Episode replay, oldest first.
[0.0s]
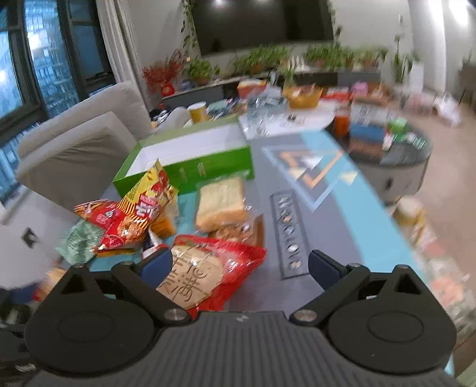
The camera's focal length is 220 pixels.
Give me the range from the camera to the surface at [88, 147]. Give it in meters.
0.470
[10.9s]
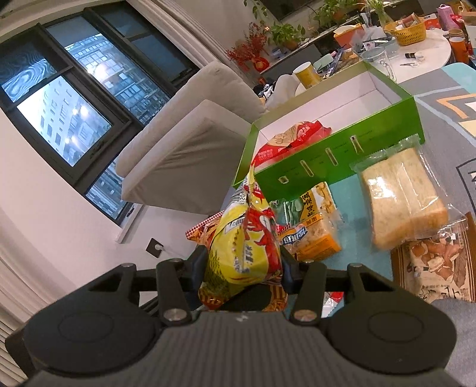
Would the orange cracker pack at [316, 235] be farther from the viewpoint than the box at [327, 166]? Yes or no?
No
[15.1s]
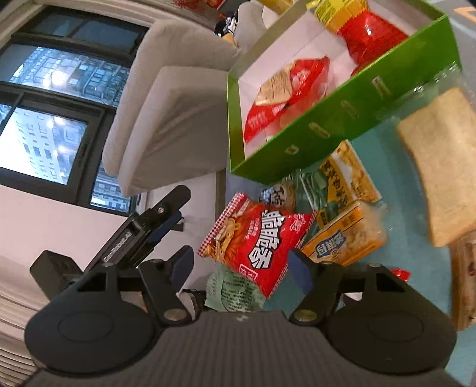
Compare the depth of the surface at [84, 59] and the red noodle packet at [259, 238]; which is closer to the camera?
red noodle packet at [259, 238]
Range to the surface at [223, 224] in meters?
0.213
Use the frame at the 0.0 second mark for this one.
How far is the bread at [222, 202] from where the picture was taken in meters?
0.283
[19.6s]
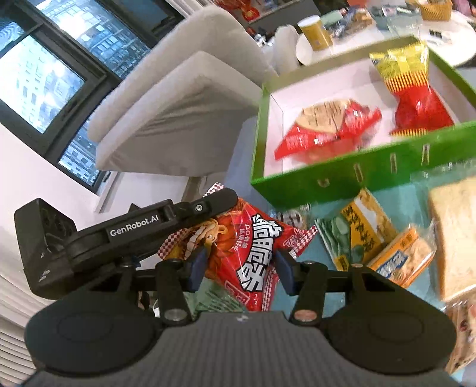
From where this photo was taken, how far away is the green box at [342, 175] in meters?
0.174
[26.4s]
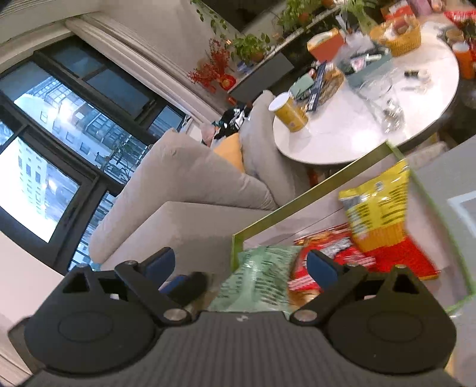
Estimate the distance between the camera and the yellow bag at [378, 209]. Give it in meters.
0.183
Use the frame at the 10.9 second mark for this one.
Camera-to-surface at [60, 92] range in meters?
0.855
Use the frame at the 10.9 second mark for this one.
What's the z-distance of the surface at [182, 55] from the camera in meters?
1.817
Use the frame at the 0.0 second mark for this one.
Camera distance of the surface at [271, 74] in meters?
1.108
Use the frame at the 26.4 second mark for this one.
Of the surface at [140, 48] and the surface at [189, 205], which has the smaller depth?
surface at [189, 205]
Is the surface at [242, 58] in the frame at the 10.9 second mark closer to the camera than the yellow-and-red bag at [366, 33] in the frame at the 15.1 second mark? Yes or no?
No
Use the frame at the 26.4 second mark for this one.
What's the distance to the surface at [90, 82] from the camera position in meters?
1.280
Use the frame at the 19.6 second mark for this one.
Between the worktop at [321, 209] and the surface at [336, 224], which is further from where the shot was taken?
worktop at [321, 209]
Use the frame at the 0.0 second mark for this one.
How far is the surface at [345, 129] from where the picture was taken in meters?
0.753
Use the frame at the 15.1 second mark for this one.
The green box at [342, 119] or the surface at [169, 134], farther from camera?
surface at [169, 134]
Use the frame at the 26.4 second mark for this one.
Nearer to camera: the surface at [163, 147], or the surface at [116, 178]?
surface at [163, 147]
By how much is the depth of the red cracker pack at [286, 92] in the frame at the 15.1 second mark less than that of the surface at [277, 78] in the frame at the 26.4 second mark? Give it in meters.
1.549
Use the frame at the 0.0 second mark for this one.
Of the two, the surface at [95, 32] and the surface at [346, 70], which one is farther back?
surface at [346, 70]
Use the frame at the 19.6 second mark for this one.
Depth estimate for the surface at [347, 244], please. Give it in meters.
0.171
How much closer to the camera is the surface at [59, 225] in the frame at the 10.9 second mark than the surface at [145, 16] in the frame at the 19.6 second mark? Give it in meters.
0.496
